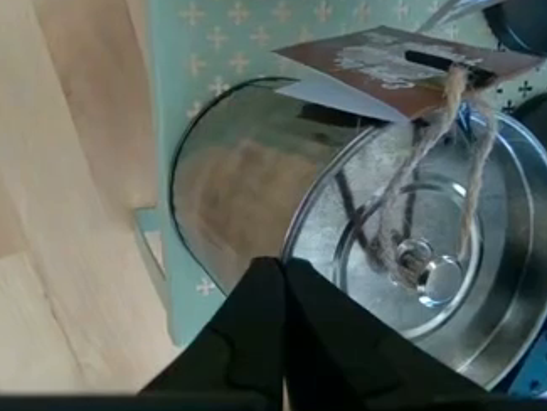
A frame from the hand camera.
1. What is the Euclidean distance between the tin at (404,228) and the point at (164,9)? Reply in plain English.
Taking depth into account, the tin at (404,228) and the point at (164,9) are 10 centimetres apart.
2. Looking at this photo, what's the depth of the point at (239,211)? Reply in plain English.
Relative to the camera, the point at (239,211) sits at a depth of 14 centimetres.
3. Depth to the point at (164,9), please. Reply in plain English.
The depth of the point at (164,9) is 17 centimetres.
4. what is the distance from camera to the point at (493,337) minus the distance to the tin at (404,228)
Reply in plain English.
The depth of the point at (493,337) exceeds that of the tin at (404,228) by 2 centimetres.
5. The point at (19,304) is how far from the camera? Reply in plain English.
The point at (19,304) is at a depth of 31 centimetres.
